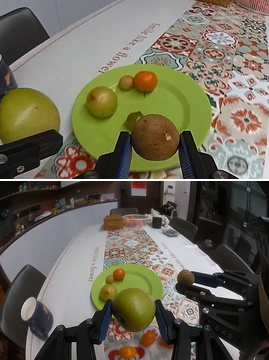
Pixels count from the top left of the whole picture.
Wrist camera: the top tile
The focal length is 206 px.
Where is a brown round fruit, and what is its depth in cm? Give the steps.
Position in the image: (155, 139)
Opposite edges: (131, 137), (179, 137)
Apparent size = 179 − 131 = 48 px
Real size ≈ 2.7 cm
Depth = focal length × real size / apparent size = 206 × 2.7 / 48 = 11.6 cm
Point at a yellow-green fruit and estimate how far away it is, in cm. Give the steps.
Position in the image: (102, 102)
Opposite edges: (87, 96), (116, 109)
Apparent size = √((116 − 87)² + (109 − 96)²) = 32 px
Real size ≈ 4.8 cm
Depth = focal length × real size / apparent size = 206 × 4.8 / 32 = 30.9 cm
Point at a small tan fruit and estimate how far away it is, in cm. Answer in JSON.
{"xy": [126, 82], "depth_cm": 35.6}
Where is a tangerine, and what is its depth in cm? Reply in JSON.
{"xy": [145, 80], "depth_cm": 34.5}
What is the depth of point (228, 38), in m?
0.548
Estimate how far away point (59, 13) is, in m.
1.098
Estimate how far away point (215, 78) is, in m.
0.411
